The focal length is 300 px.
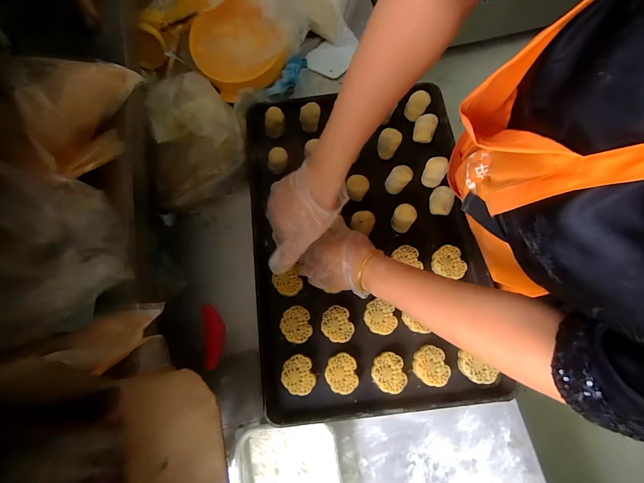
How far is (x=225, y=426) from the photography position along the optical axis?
20.45 inches

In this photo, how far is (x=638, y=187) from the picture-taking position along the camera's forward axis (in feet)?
0.59

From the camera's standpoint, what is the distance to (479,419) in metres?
0.53

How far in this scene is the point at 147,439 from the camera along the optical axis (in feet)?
0.79

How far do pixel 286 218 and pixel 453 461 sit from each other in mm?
496

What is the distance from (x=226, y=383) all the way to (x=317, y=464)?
0.20 meters

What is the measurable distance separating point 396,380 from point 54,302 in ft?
1.47

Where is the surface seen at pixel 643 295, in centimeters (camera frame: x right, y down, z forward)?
(20.0, 3.3, 18.6)

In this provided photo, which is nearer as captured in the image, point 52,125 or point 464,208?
point 52,125

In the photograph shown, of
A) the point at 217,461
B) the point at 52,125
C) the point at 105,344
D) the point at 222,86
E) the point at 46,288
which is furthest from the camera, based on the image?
the point at 222,86

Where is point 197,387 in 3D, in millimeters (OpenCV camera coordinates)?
(-106, 124, 255)

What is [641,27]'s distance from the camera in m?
0.17

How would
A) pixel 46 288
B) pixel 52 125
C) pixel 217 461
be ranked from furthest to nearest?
pixel 52 125 → pixel 46 288 → pixel 217 461

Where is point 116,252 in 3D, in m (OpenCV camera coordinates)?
(-0.224, 0.013, 0.327)

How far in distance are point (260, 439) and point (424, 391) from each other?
27.8 cm

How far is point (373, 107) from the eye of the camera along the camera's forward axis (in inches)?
12.78

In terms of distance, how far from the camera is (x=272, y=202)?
1.342ft

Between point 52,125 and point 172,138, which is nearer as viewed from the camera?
point 52,125

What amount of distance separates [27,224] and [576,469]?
6.099 feet

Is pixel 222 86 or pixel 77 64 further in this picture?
pixel 222 86

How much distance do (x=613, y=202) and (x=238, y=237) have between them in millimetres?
570

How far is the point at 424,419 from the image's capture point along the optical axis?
53.4 cm

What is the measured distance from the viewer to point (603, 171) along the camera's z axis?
0.20 meters
